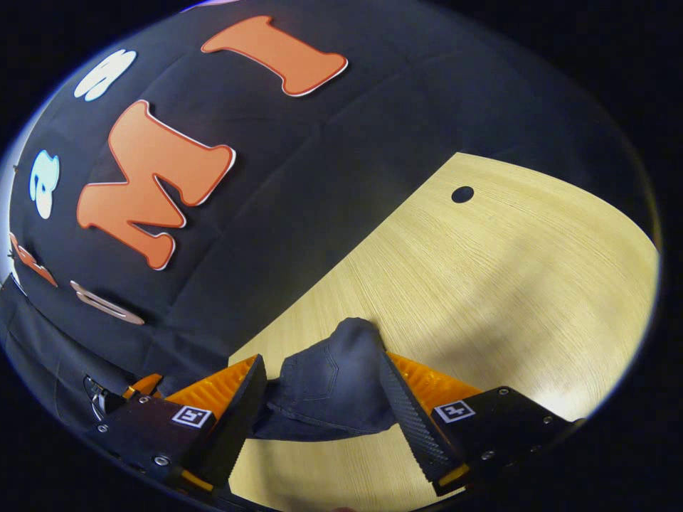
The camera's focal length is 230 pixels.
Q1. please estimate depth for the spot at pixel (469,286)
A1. 31.2 centimetres.

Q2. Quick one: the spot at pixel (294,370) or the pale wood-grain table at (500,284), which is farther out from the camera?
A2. The spot at pixel (294,370).

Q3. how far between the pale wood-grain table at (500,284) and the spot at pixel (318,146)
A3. 44.2 centimetres.

